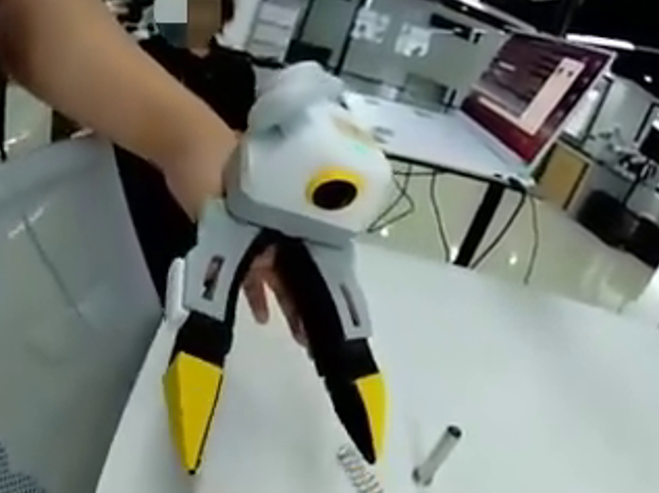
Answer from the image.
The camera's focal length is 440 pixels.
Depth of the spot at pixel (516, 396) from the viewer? 400 mm
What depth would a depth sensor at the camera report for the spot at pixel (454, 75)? 5170 mm
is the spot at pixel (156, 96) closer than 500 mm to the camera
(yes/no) yes
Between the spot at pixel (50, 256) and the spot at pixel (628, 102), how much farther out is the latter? 4431 mm
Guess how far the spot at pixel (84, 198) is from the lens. 297 mm
